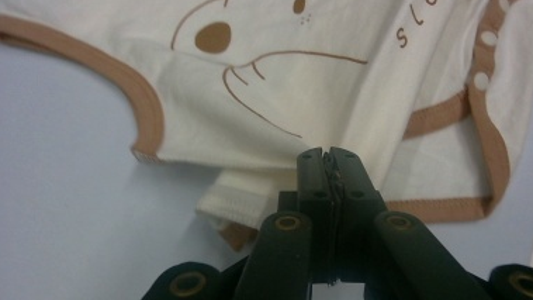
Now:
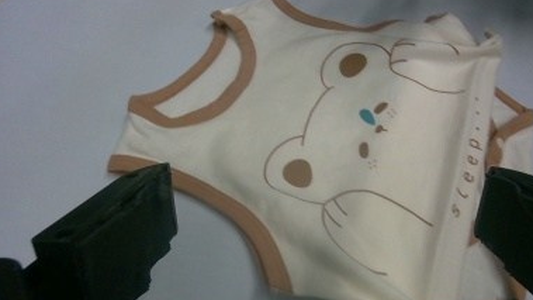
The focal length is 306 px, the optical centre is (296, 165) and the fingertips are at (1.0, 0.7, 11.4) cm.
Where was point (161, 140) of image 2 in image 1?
out of view
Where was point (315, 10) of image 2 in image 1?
out of view
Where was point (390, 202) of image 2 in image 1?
[319, 55]
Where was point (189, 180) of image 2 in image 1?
[77, 46]
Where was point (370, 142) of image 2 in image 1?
out of view
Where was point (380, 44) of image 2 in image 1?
out of view
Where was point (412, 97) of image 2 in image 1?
out of view
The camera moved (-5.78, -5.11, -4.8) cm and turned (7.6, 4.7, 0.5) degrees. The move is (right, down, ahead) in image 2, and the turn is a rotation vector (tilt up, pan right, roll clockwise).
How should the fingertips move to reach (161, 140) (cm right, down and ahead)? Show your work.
In image 1: out of view, so can't triangulate
Depth ≈ 22.0 cm
Right of the camera = (x - centre x) * depth / focal length = (161 - 296) * 22.0 / 306 = -9.7 cm
Down from the camera = (y - centre y) * depth / focal length = (140 - 165) * 22.0 / 306 = -1.8 cm
Offset = (right, down, depth) - fingertips = (-9.7, -1.8, 22.0) - (1.0, 0.7, 11.4) = (-10.7, -2.5, 10.6) cm
Would closing now pinch that exact spot? no
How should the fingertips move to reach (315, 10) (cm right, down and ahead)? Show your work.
In image 1: out of view, so can't triangulate
Depth ≈ 29.6 cm
Right of the camera = (x - centre x) * depth / focal length = (315 - 296) * 29.6 / 306 = 1.8 cm
Down from the camera = (y - centre y) * depth / focal length = (10 - 165) * 29.6 / 306 = -15.0 cm
Offset = (right, down, depth) - fingertips = (1.8, -15.0, 29.6) - (1.0, 0.7, 11.4) = (0.8, -15.7, 18.2) cm
Would closing now pinch that exact spot? no
